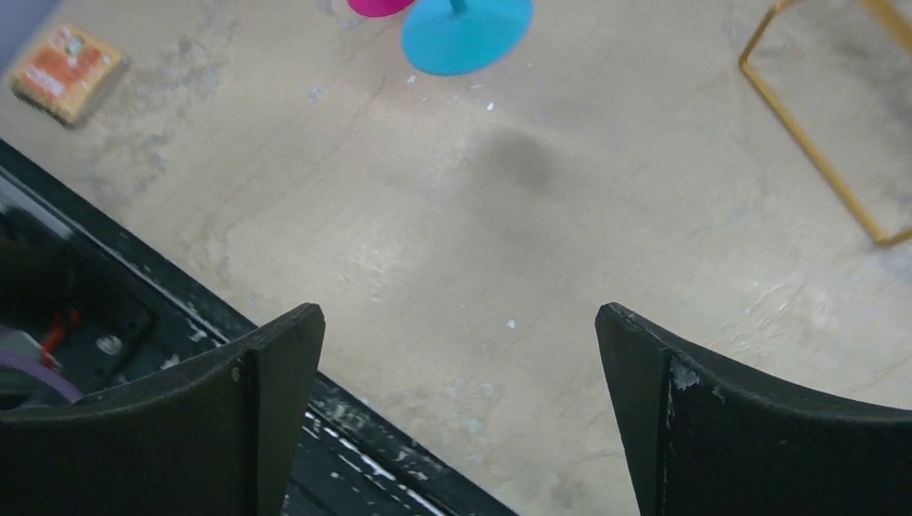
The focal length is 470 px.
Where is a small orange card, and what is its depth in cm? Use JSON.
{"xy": [71, 65], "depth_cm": 44.2}
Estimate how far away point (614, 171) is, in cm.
32.1
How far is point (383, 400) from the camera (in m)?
0.31
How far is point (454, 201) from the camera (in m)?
0.34
